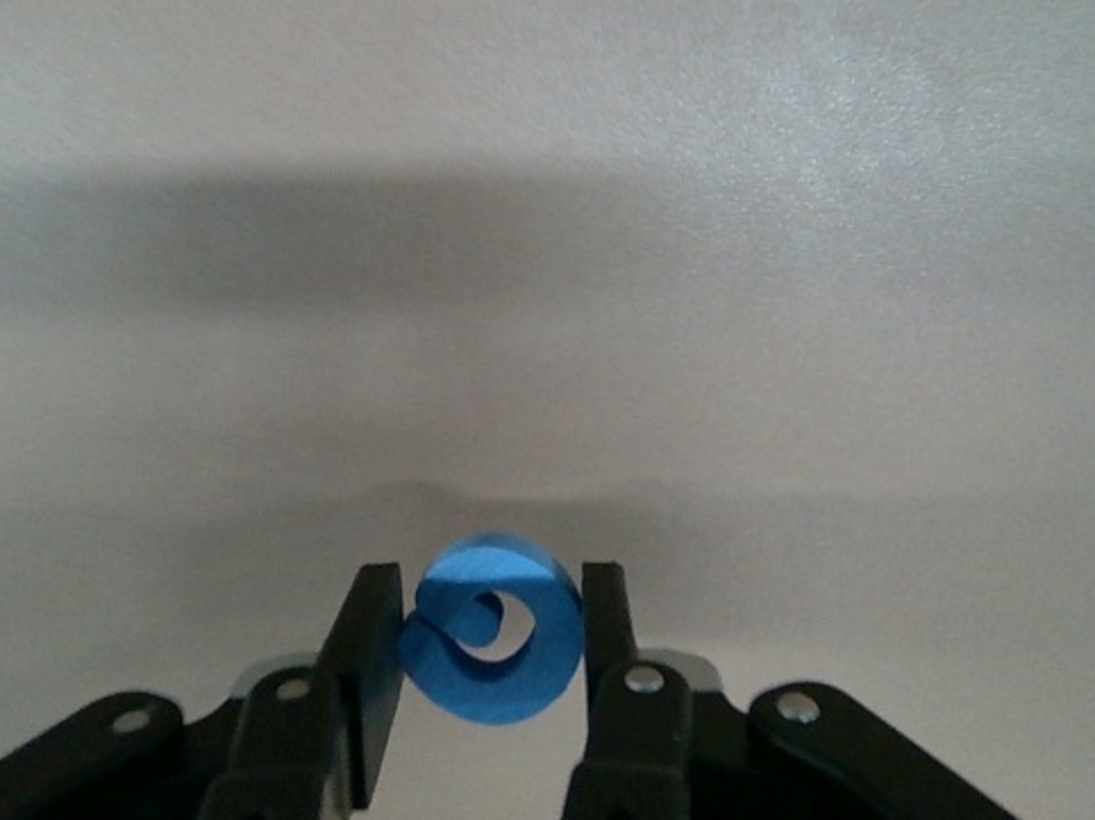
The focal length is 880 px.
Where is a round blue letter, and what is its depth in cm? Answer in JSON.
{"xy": [485, 630], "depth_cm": 15.4}
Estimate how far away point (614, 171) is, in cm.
17.8
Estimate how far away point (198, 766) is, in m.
0.107
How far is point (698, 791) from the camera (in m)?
0.105
